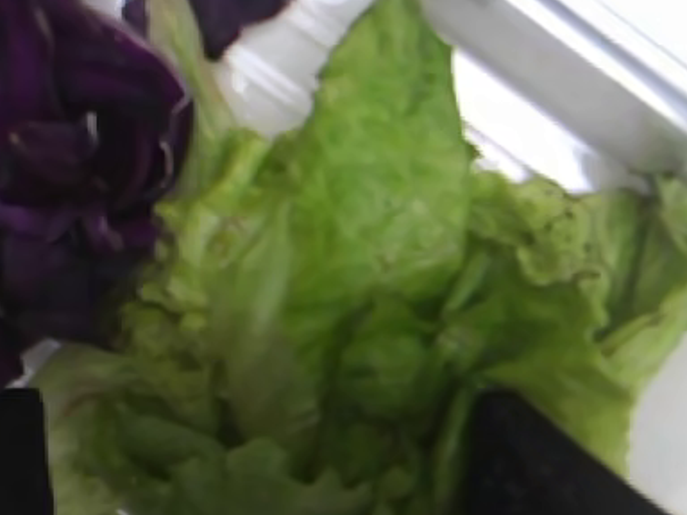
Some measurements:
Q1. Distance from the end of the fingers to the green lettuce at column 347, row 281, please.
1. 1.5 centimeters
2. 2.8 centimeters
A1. 2.

